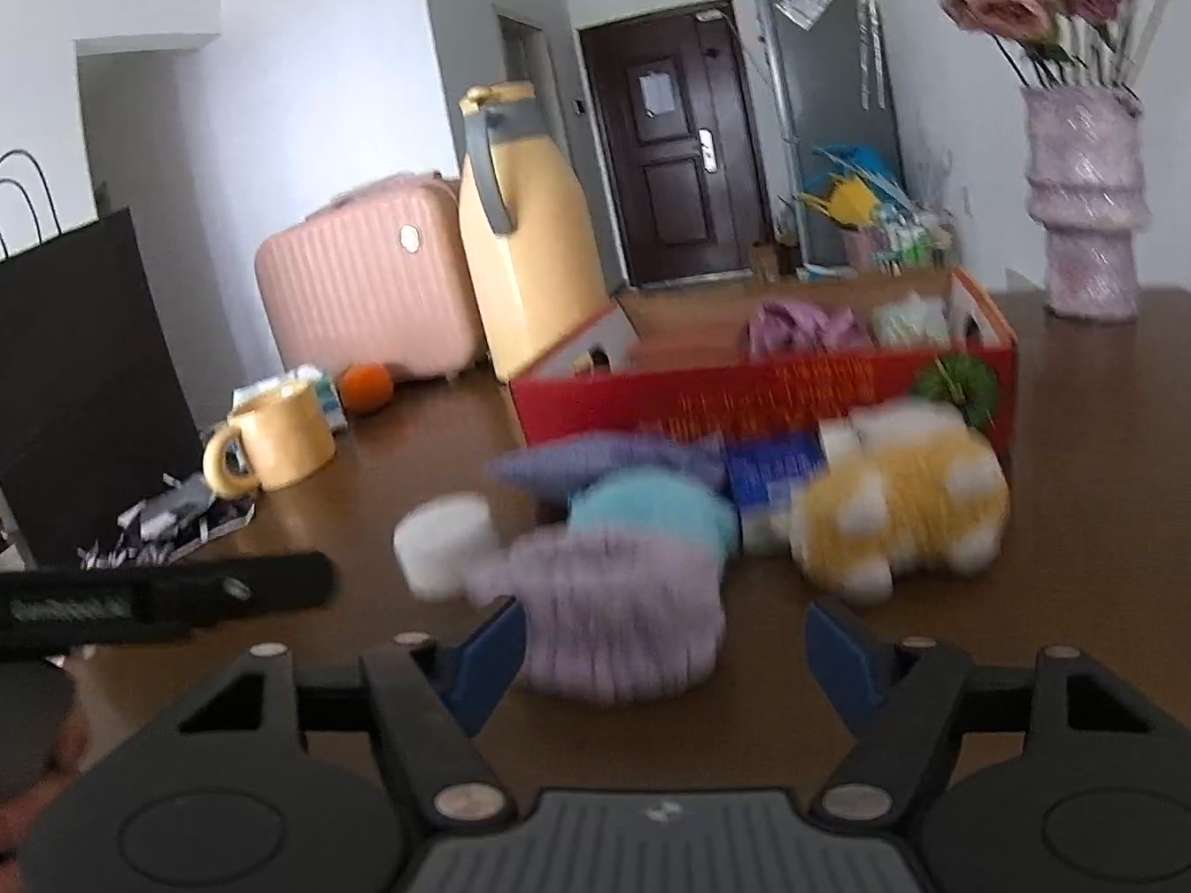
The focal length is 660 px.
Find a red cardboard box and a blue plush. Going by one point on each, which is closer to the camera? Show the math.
Red cardboard box: at (578, 387), depth ≈ 42.4 cm
Blue plush: at (672, 503), depth ≈ 32.0 cm
Comparison: 32.0 < 42.4
Closer to the camera: blue plush
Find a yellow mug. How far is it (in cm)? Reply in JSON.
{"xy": [283, 435], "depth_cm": 54.1}
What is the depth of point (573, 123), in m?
4.187
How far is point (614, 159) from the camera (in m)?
4.623
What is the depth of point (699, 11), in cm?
400.9
